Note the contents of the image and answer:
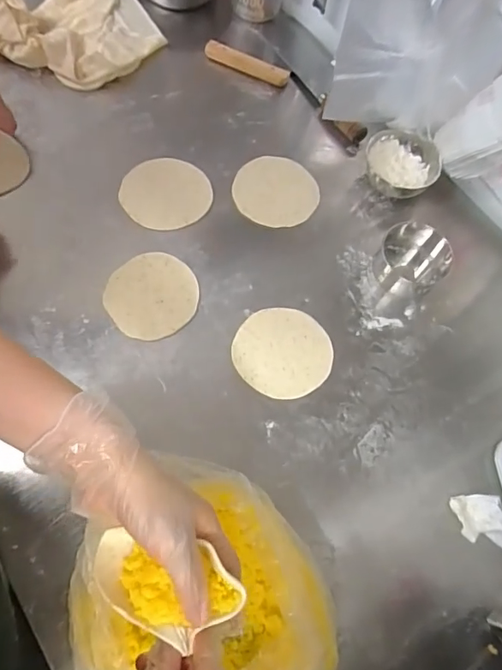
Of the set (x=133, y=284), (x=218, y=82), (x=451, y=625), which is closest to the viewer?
(x=451, y=625)

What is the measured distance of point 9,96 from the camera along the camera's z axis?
0.765 m

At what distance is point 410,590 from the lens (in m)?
0.527

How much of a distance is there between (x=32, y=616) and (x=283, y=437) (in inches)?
12.78

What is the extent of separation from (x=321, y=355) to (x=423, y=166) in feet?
1.106

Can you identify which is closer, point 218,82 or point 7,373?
point 7,373

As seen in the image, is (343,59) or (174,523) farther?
(343,59)

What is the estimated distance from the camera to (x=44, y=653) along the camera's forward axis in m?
0.480

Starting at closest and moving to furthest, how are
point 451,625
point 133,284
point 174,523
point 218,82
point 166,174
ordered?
point 174,523, point 451,625, point 133,284, point 166,174, point 218,82

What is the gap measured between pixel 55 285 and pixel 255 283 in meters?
0.272

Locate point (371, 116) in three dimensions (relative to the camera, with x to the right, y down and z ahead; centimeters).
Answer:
(18.8, -34.2, 74.2)

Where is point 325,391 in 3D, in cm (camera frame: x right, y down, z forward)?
(9.4, 7.3, 60.5)

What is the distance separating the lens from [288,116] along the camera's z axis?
0.792m

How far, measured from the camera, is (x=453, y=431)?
59.7cm

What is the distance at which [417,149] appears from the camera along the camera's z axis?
2.376 feet

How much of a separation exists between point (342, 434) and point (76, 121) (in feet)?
2.046

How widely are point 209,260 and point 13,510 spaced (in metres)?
0.388

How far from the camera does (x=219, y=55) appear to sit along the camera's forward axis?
800mm

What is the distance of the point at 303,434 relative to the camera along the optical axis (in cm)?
58.1

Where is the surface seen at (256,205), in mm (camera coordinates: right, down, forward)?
(8, -191, 698)

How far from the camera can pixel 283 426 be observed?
0.583m

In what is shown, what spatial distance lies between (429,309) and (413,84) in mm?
327

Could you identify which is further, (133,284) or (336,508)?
(133,284)
